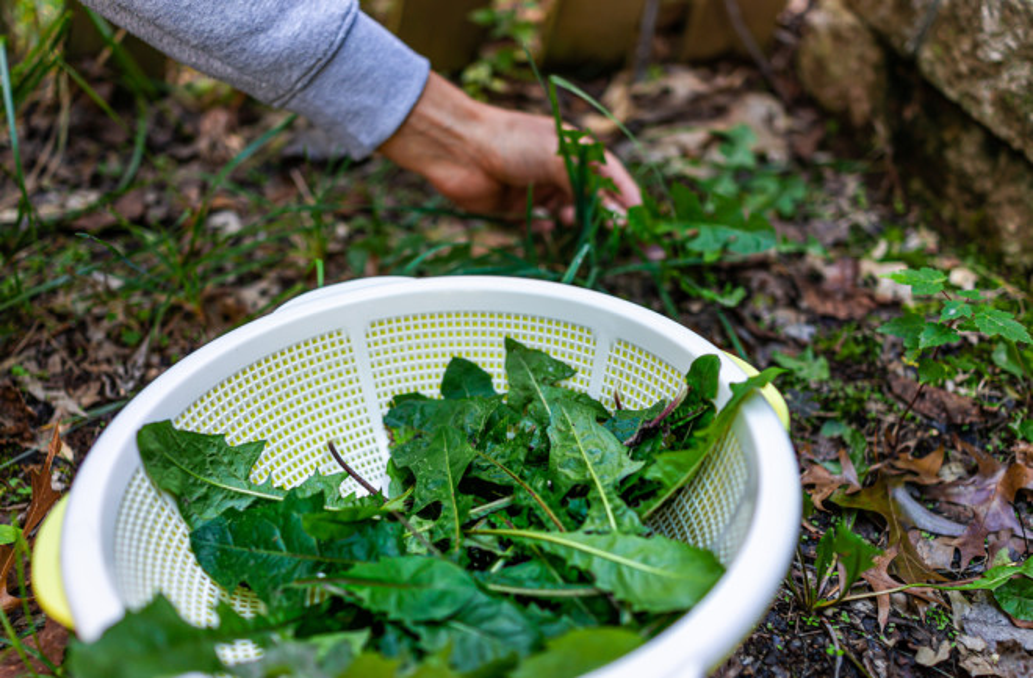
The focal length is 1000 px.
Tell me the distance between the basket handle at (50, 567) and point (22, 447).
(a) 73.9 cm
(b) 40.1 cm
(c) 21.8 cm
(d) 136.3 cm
c
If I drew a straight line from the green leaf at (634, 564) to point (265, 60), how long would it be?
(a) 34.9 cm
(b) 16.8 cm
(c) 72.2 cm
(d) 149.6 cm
a
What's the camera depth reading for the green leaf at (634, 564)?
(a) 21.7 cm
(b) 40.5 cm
b
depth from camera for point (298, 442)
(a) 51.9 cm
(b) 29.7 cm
a
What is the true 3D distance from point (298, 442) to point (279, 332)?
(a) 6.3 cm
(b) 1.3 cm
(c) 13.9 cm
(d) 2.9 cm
a
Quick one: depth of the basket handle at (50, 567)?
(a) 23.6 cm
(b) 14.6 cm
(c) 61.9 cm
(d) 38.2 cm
d
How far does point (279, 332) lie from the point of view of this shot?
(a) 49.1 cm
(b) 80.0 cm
a
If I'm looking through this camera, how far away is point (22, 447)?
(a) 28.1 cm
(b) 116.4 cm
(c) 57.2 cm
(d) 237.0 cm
c
